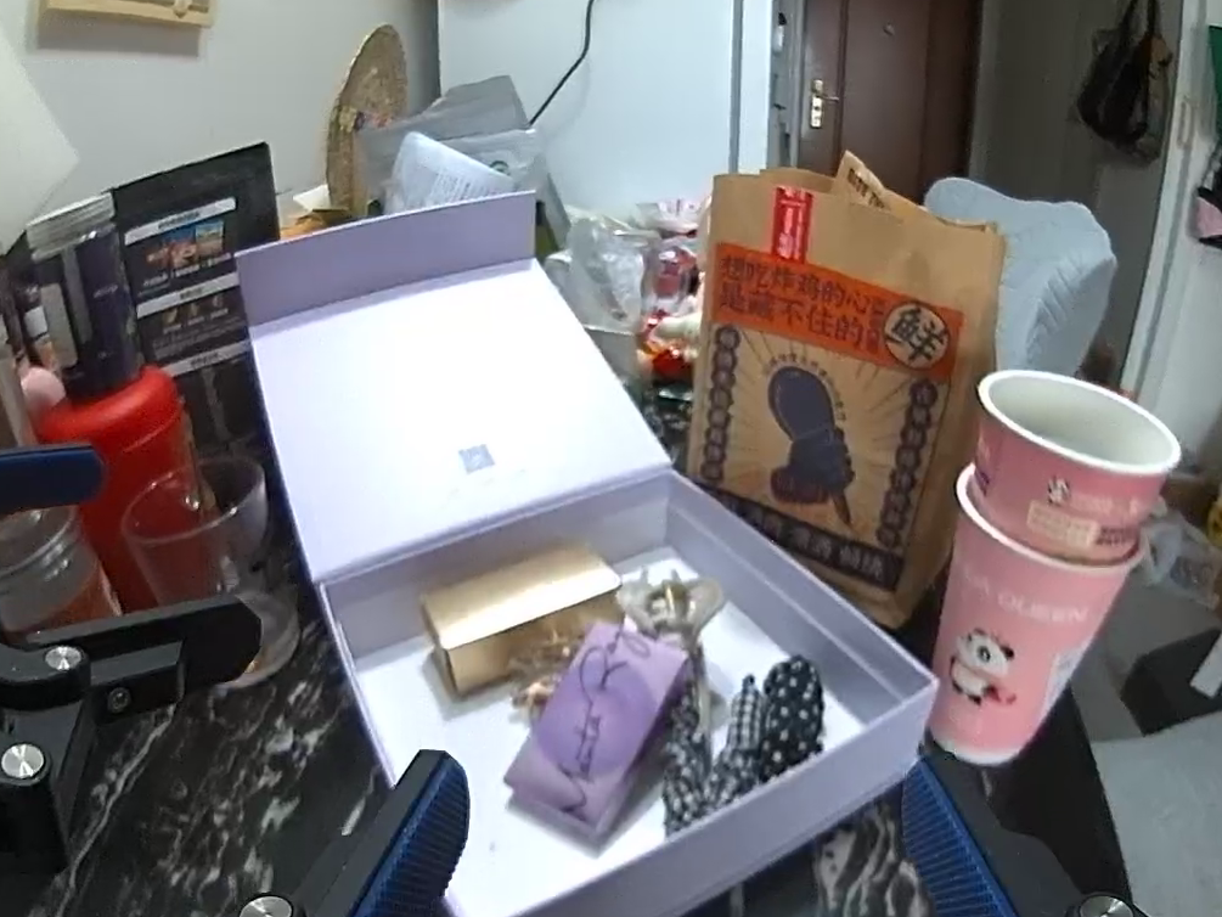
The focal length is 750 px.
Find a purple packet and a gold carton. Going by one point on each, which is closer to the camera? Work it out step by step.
Purple packet: pixel (576, 763), depth ≈ 31.1 cm
Gold carton: pixel (482, 620), depth ≈ 36.4 cm
Compare the depths: 31.1 < 36.4
Closer to the camera: purple packet
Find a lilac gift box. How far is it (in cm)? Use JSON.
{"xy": [448, 423], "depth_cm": 42.8}
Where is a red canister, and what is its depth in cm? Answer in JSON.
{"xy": [138, 428], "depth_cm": 34.3}
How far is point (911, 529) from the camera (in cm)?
38.7
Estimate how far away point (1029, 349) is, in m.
0.574
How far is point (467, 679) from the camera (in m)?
0.367
